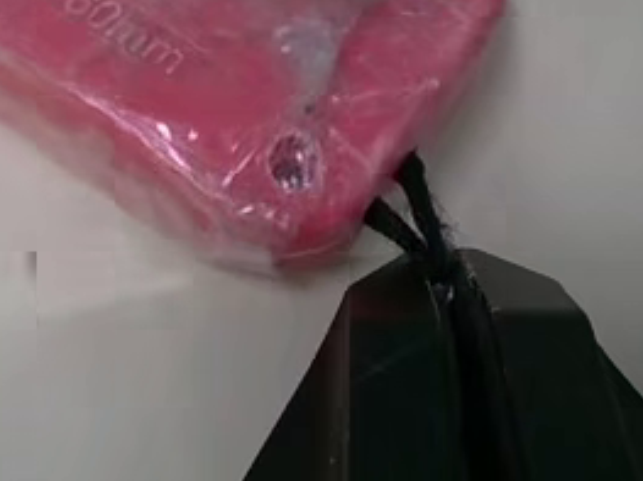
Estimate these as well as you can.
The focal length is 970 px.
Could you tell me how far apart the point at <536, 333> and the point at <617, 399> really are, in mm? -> 9 millimeters
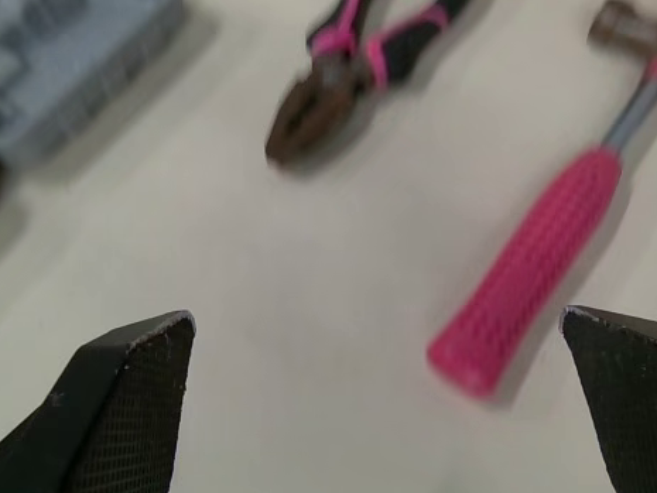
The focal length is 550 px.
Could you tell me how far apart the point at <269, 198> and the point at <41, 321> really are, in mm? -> 95 millimeters
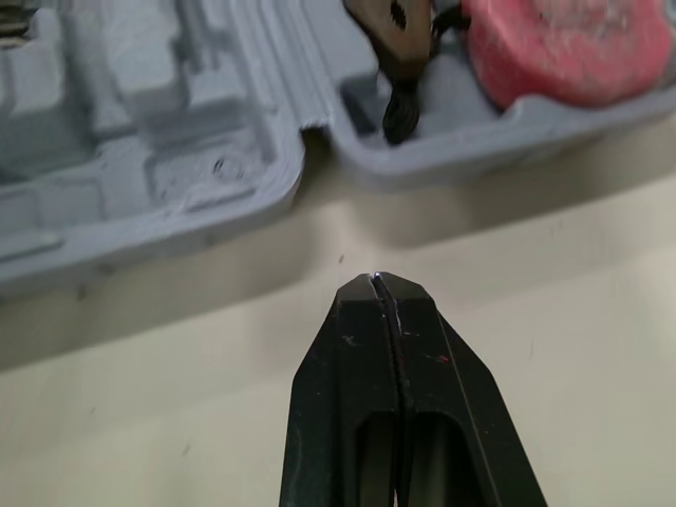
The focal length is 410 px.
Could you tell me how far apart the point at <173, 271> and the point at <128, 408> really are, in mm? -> 35 millimeters
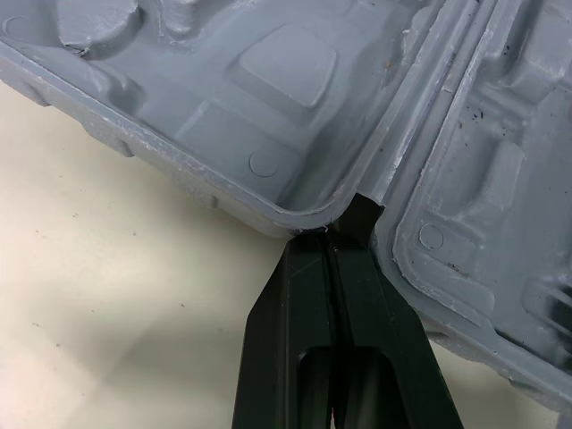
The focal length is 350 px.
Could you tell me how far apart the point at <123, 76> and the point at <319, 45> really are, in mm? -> 66 millimeters
